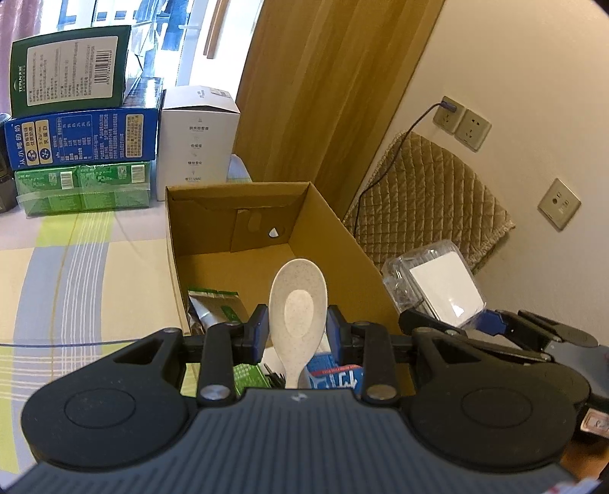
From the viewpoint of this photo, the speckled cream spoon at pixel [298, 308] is 15.7 cm away.
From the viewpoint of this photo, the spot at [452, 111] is 62.6 cm away.
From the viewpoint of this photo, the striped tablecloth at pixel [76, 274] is 32.0 cm away.
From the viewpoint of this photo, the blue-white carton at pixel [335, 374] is 24.8 cm away.
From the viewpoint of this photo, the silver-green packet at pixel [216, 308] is 32.5 cm away.
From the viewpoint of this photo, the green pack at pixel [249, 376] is 21.6 cm away.
